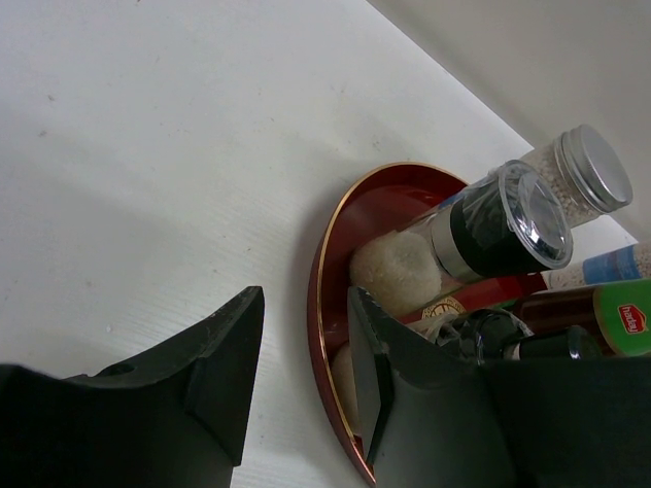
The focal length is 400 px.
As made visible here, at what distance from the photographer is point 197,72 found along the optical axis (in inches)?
11.34

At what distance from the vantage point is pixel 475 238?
0.697ft

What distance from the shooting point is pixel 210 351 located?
0.084m

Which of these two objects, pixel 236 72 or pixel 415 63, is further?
pixel 415 63

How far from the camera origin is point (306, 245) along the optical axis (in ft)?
0.946

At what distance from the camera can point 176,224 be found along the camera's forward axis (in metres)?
0.237

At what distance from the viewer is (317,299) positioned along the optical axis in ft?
0.800

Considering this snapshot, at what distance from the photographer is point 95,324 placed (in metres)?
0.194

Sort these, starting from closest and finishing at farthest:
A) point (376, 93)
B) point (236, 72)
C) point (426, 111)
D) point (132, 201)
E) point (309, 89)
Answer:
point (132, 201), point (236, 72), point (309, 89), point (376, 93), point (426, 111)

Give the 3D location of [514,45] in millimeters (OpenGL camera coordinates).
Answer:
(243, 255, -521)

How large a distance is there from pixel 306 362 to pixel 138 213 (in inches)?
5.33

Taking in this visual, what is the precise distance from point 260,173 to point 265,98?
0.235 feet

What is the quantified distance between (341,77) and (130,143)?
223 millimetres

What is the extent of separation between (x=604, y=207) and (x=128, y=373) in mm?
272

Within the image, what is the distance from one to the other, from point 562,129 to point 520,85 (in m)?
0.107

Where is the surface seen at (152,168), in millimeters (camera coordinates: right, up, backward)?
(-105, 46, -242)

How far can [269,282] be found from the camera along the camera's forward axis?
0.259 m

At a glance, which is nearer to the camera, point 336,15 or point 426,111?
point 336,15

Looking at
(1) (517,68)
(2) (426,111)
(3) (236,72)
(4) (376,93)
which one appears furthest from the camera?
(1) (517,68)

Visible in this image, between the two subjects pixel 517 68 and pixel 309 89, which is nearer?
pixel 309 89

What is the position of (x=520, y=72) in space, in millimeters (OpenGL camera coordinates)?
(265, 232, -549)

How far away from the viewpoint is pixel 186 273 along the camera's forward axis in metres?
0.230

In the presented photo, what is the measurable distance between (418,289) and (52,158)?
22.3 centimetres
